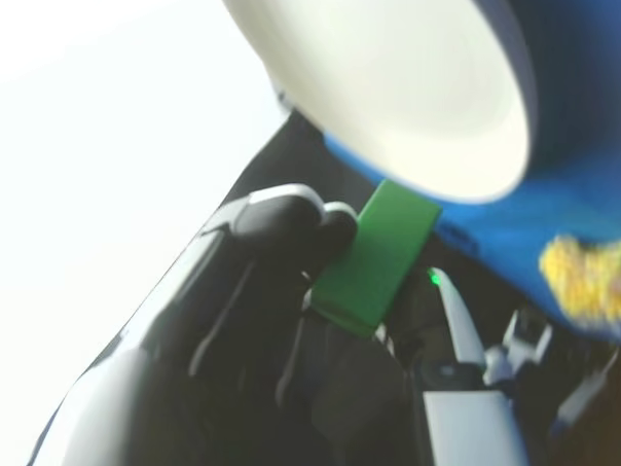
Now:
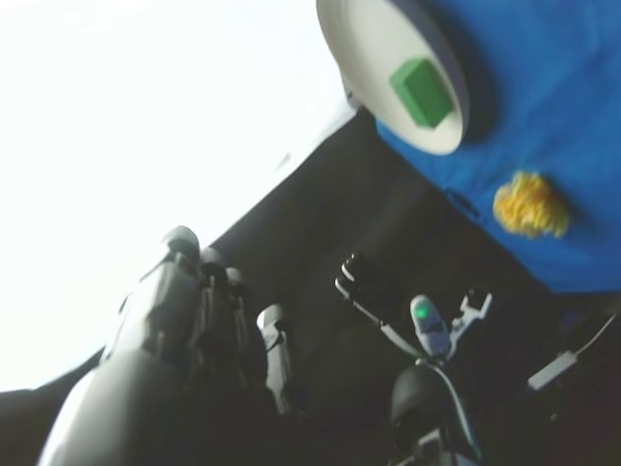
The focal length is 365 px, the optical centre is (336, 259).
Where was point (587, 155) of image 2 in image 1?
out of view
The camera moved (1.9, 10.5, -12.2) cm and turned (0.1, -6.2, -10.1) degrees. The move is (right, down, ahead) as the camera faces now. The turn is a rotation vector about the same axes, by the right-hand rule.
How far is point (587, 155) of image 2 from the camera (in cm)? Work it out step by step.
Match in image 1: out of view, so can't triangulate
Depth by eye ≈ 21.3 cm
